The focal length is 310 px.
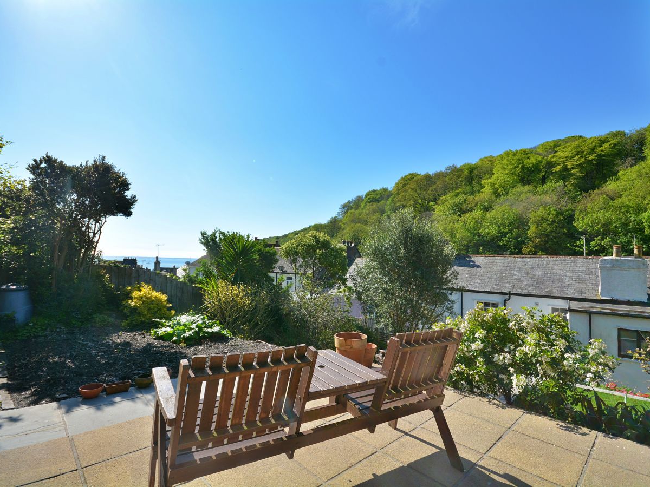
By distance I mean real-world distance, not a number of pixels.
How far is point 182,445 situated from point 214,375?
1.15 feet

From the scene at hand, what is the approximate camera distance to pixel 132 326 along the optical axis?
6.84 metres

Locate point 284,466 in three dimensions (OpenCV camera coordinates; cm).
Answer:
(-27, 152, 213)

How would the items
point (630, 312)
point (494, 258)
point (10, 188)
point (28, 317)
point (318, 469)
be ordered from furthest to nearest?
point (494, 258) → point (630, 312) → point (10, 188) → point (28, 317) → point (318, 469)

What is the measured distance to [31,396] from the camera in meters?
3.23

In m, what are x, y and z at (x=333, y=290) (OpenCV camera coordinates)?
(0.37, 1.94, 12.75)

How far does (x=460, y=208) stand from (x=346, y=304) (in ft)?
102

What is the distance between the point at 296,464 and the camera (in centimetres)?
215

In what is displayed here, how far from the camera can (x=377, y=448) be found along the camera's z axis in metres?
2.37

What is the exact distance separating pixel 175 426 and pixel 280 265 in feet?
88.1

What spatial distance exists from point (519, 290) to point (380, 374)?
1330 centimetres

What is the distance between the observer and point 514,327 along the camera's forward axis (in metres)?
3.68

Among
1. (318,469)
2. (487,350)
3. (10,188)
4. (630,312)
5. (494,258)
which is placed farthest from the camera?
(494,258)

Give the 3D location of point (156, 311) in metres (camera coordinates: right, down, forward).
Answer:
(-3.84, 1.57, 7.21)

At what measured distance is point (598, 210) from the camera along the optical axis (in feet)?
80.9

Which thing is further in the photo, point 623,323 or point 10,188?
point 623,323

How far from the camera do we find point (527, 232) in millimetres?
26173

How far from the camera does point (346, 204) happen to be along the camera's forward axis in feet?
192

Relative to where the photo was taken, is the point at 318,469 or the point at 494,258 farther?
the point at 494,258

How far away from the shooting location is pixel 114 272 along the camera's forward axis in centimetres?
865

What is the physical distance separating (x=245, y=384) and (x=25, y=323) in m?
7.09

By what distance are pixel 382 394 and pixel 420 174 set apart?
165ft

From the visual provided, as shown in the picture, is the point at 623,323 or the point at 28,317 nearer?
the point at 28,317
